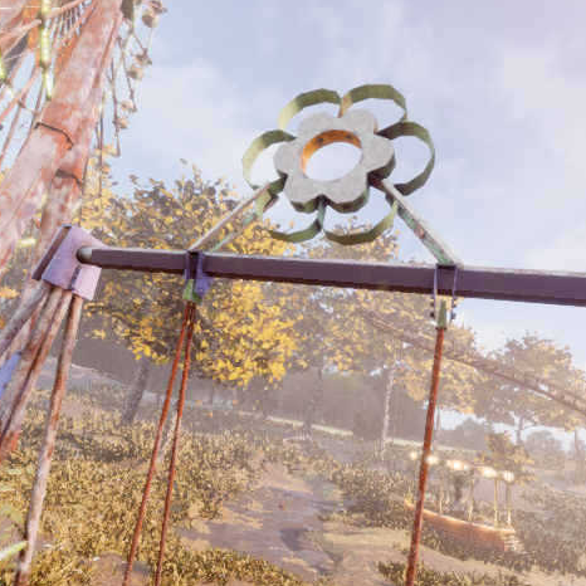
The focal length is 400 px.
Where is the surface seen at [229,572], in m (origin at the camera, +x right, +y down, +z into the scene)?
(-2.07, 9.06, 13.71)

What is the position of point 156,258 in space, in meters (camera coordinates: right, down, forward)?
(-0.86, -0.23, 2.53)

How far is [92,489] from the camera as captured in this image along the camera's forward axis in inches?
819

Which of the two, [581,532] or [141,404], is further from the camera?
[141,404]

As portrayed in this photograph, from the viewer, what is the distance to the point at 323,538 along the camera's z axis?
2327cm

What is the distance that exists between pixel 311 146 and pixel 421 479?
1951mm

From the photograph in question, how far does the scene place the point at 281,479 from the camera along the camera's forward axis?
4229 cm

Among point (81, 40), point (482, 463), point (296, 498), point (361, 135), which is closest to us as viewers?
point (361, 135)

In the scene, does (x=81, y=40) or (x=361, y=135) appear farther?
(x=81, y=40)

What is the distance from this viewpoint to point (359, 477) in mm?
40762

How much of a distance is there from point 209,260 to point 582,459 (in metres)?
84.1

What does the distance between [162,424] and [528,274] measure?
6.42ft

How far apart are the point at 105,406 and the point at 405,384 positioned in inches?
1984

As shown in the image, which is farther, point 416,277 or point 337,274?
point 337,274

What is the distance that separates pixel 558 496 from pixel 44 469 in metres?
62.9

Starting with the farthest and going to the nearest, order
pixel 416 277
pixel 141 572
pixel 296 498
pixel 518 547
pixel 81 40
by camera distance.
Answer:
pixel 296 498
pixel 518 547
pixel 81 40
pixel 141 572
pixel 416 277

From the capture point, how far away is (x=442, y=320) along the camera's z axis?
186cm

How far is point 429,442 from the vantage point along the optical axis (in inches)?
69.5

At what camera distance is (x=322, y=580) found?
55.7 ft

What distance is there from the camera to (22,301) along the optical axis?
22100mm

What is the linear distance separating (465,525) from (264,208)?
33218mm

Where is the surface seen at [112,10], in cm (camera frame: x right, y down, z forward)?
(-1032, -1619, 2205)

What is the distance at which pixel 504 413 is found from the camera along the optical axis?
67022 mm
